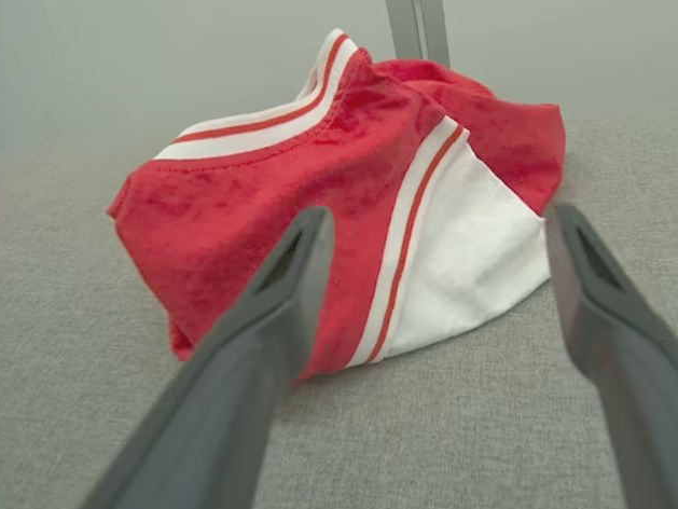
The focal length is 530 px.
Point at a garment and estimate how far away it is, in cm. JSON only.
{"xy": [383, 149], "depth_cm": 22.3}
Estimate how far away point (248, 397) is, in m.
0.069
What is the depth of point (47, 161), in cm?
52.1
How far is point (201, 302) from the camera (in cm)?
20.2
